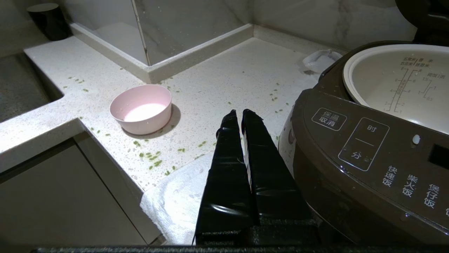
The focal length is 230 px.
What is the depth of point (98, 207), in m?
0.686
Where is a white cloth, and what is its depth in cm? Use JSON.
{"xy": [170, 201], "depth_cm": 33.9}
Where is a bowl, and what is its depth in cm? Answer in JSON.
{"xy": [141, 106], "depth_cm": 50.7}
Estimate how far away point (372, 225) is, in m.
0.137
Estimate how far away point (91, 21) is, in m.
0.666
